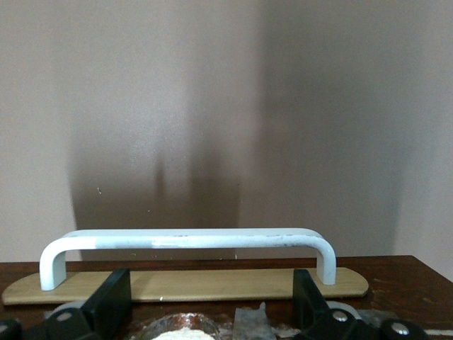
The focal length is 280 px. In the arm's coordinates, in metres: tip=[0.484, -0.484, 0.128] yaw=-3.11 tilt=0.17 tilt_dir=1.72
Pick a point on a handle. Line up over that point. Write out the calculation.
Handle: at (185, 239)
Where the gripper would land: (211, 276)
Offset right in the picture ≈ -0.013 m
Offset up in the picture ≈ 0.025 m
Picture right, in the arm's axes = (cos(yaw), sin(yaw)) = (cos(-3.11), sin(-3.11)) = (-1.000, -0.032)
Picture up, in the arm's axes = (-sin(yaw), cos(yaw)) = (0.032, -1.000)
Move = offset right × picture right + offset up × picture up = -0.013 × (-1.000, -0.032) + 0.025 × (0.032, -1.000) = (0.014, -0.025) m
Target = tip + move = (0.484, -0.484) + (0.014, -0.025) = (0.498, -0.509) m
Distance to move = √(0.014² + (-0.025)²) = 0.029 m
Lined up to begin with (within 0.02 m)? 0.029 ≥ 0.02, so no
